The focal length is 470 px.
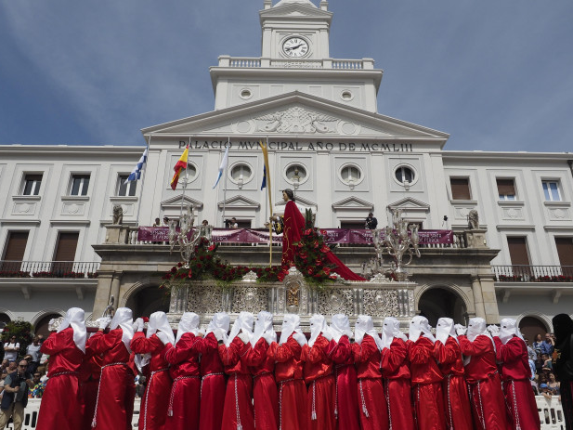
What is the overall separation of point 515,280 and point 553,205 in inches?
227

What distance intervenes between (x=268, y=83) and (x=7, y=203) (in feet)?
50.9

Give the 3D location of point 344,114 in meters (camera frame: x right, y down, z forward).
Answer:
(3.12, -5.43, 25.61)

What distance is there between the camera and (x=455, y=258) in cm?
1844

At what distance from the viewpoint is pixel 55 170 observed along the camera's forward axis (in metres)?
25.4

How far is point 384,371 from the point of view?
6.83m

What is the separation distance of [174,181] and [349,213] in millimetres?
8592

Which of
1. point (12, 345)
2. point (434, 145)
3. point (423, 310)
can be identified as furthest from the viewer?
point (434, 145)

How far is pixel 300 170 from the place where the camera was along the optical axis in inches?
954

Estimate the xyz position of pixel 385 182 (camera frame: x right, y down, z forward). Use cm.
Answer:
(501, -164, 2381)

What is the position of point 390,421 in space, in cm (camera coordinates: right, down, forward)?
(147, 290, 667)

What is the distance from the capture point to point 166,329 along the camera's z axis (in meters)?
6.84

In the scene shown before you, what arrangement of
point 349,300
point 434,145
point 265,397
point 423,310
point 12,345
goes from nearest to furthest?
1. point 265,397
2. point 349,300
3. point 12,345
4. point 423,310
5. point 434,145

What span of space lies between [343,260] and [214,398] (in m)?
12.1

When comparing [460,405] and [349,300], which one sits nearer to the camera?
[460,405]

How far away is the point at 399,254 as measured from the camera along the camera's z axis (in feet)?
37.4

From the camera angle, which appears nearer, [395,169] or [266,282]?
[266,282]

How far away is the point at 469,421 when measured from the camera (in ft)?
21.7

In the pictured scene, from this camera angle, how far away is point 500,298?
71.8 feet

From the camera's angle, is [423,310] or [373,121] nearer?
[423,310]

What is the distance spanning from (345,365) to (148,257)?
507 inches

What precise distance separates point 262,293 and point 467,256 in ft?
36.8

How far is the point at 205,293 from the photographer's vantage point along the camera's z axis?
10.2 meters
